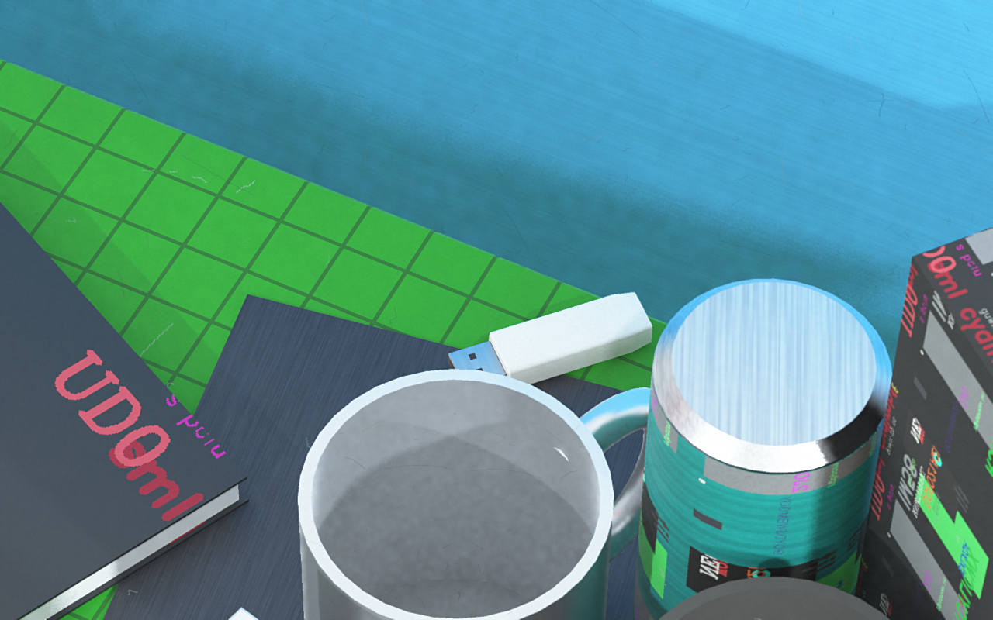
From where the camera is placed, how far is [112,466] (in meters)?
0.924

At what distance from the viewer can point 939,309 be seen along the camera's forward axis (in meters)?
0.738

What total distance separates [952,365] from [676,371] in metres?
0.074

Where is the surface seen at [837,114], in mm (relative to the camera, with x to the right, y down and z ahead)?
(110, -63, 1162)

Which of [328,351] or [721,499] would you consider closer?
[721,499]

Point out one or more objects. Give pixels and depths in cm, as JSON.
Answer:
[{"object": "USB stick", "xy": [561, 340], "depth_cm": 95.3}]

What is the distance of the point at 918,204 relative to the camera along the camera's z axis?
1.177m

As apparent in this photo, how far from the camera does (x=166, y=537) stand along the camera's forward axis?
91.9 cm

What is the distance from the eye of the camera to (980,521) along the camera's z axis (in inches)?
29.77

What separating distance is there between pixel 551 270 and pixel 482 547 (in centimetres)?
40.5

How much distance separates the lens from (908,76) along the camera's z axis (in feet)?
3.716

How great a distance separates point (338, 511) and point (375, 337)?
4.36 inches

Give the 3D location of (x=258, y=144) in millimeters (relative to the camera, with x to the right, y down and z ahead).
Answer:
(-87, -61, 1325)

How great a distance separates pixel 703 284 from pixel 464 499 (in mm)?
390

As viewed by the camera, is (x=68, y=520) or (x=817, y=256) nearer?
(x=68, y=520)

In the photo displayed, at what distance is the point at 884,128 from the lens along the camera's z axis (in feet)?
3.795

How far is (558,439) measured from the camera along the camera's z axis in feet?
2.777

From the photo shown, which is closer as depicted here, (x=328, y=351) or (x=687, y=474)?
(x=687, y=474)
